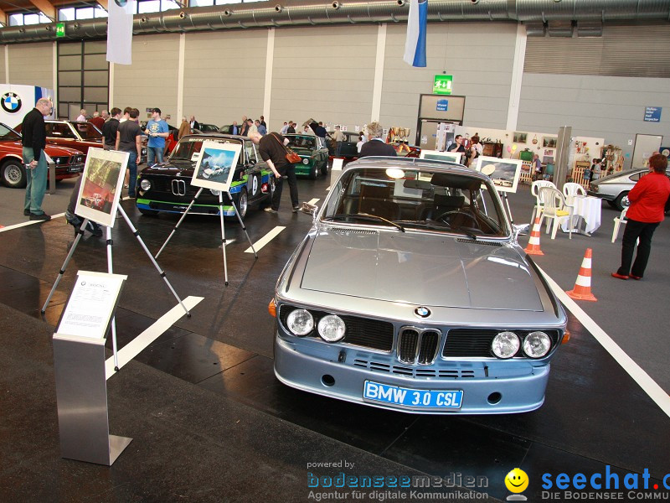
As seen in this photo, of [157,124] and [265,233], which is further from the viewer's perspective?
[157,124]

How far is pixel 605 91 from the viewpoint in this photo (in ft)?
70.5

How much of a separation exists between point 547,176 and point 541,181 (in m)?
10.8

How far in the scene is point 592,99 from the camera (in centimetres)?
2177

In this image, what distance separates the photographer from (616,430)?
3.54 m

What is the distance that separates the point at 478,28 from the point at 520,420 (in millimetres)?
22572

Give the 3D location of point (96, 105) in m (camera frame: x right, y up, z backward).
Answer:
(-15.72, 9.64, -33.84)

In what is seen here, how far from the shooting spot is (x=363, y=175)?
484cm

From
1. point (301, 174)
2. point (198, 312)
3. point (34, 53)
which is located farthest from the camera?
point (34, 53)

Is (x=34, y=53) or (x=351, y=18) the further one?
(x=34, y=53)

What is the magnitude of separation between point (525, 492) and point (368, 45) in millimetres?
24824

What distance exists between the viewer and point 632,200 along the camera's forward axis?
290 inches

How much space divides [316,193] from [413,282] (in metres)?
11.7

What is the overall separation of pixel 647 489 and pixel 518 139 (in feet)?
71.1

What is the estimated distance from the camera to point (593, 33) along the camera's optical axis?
2079cm

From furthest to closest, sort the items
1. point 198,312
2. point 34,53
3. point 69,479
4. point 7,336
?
point 34,53 → point 198,312 → point 7,336 → point 69,479

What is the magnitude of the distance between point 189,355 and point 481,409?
2.36m

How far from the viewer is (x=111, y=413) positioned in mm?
3294

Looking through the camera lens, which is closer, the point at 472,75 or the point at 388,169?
the point at 388,169

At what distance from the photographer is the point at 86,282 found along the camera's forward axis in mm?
2809

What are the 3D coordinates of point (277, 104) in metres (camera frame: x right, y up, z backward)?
(-3.09, 7.90, -27.81)

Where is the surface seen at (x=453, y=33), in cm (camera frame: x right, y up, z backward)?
(529, 972, -2332)

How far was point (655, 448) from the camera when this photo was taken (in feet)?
11.0
